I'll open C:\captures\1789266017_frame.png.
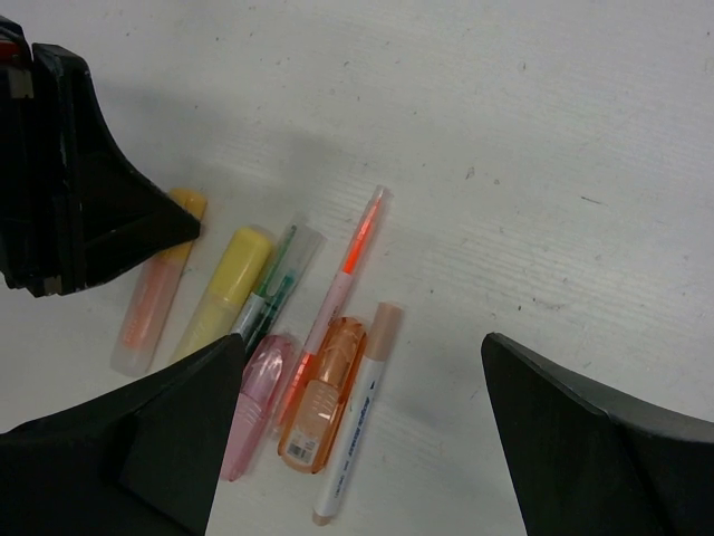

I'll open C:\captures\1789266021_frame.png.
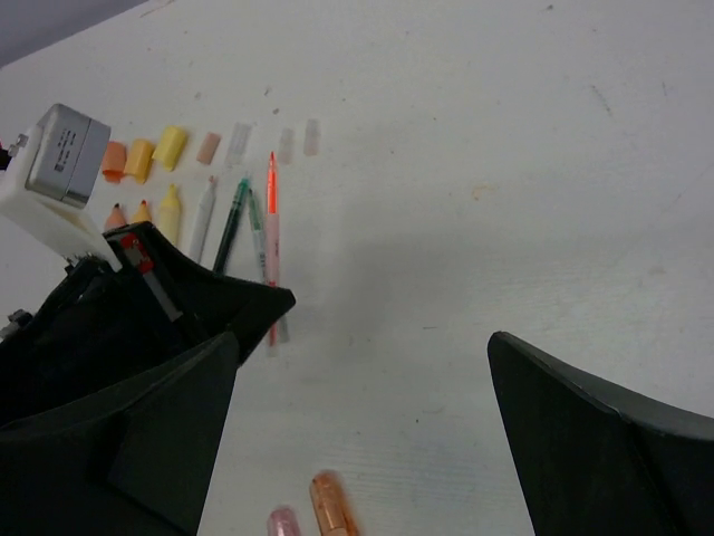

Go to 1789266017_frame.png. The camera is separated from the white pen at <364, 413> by 0.233 m.
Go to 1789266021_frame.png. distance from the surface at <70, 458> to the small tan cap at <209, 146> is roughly 0.411 m
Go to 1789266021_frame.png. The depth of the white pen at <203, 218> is 0.415 m.
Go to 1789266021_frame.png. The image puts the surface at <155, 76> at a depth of 0.494 m.
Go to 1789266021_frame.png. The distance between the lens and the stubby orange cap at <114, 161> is 0.470 m.
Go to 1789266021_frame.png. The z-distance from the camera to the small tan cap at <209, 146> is 0.431 m.
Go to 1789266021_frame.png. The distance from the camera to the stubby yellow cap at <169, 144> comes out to 0.439 m.
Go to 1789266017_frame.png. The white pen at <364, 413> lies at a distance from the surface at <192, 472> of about 0.138 m.
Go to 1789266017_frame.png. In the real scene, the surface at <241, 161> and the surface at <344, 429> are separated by 0.170 m, point to point.
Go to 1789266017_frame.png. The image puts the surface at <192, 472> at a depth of 0.104 m.
